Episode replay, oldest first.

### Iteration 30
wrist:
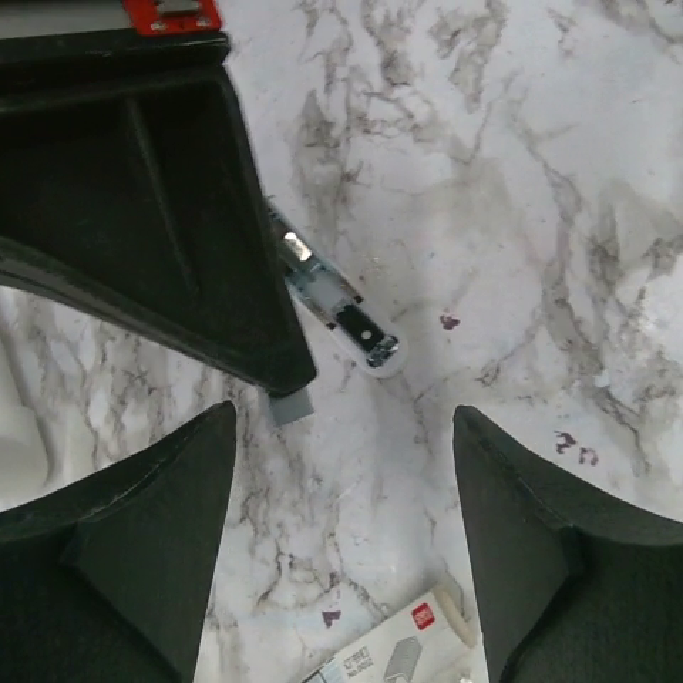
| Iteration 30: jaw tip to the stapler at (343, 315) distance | 0.134 m |

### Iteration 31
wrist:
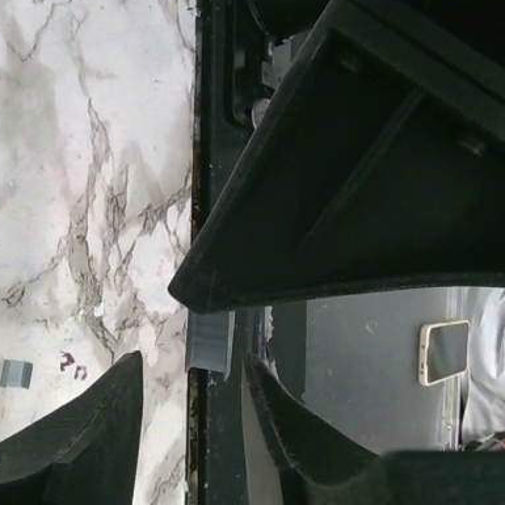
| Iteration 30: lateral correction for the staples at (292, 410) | left 0.015 m |
